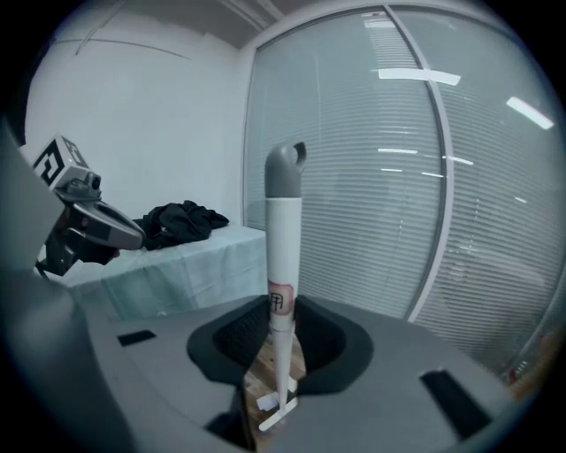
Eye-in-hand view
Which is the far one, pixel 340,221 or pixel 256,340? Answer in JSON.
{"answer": "pixel 340,221"}
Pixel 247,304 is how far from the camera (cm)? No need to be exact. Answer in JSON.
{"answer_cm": 8}
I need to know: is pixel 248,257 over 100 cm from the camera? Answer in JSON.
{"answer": false}
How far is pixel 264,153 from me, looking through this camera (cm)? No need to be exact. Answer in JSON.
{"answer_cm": 76}
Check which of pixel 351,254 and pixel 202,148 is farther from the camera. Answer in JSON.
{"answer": "pixel 202,148"}
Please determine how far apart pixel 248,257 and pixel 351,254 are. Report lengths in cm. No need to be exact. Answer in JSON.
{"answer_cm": 48}
